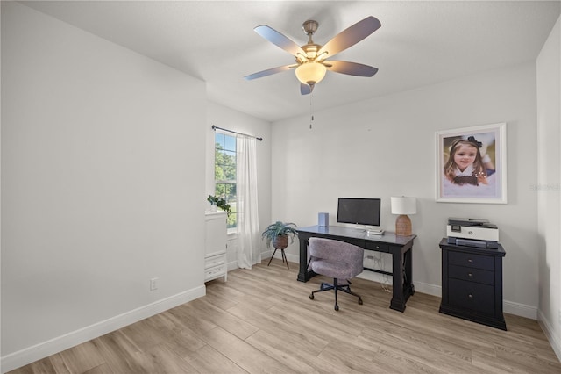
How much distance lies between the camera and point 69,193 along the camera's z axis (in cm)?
211

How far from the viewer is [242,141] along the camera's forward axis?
4.37 meters

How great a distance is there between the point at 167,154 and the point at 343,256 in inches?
89.6

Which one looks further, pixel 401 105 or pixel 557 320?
pixel 401 105

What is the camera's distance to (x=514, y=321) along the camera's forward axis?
2.53 m

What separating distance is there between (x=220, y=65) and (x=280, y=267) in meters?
3.20

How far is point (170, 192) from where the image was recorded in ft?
9.31

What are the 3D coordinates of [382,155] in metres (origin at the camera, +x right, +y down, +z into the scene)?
(1.49, -0.45, 3.64)

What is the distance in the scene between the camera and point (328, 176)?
422 centimetres

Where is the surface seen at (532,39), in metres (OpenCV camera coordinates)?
(2.28, -1.33, 2.25)

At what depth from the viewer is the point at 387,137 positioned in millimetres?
3596

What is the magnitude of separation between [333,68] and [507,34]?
62.6 inches

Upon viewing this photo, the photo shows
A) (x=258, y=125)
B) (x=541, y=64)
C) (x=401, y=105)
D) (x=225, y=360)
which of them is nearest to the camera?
(x=225, y=360)

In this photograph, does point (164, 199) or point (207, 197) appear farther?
point (207, 197)

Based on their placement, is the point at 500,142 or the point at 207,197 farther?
the point at 207,197

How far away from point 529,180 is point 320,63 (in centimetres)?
259

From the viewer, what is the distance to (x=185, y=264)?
2.97 meters

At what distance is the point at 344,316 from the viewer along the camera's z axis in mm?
2629

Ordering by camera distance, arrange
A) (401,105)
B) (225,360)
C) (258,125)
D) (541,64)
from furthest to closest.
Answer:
(258,125), (401,105), (541,64), (225,360)

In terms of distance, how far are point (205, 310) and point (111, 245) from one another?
1184 mm

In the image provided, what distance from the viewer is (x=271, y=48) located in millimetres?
2426

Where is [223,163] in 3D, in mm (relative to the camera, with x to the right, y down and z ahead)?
(-963, -390, 4184)

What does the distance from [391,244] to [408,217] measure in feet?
2.35
